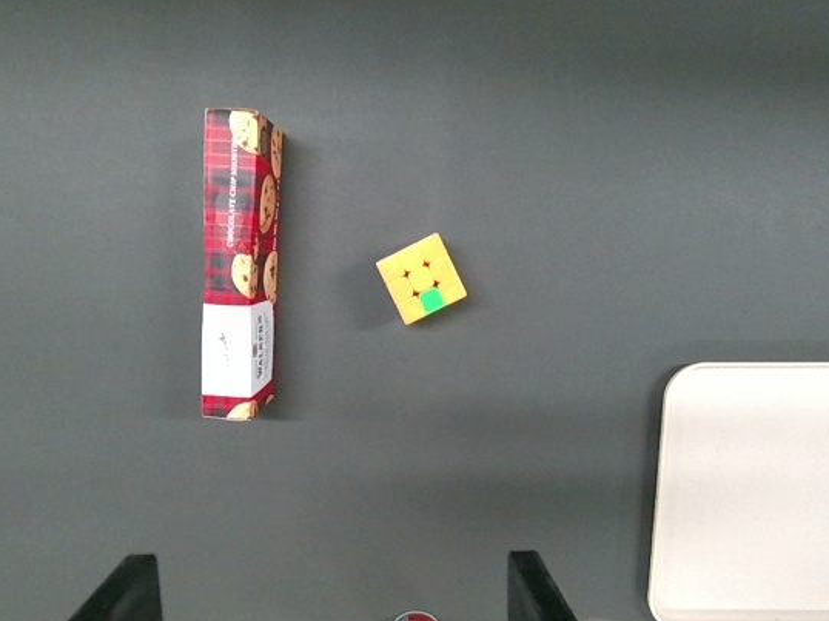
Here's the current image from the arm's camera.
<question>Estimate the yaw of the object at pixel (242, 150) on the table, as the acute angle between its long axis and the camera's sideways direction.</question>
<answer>86°</answer>
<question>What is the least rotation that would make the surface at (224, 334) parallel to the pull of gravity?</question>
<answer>88°</answer>
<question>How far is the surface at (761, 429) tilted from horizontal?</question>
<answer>2°</answer>
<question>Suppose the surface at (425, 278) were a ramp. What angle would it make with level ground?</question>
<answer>4°</answer>
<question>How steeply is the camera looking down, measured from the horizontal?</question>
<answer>85°</answer>
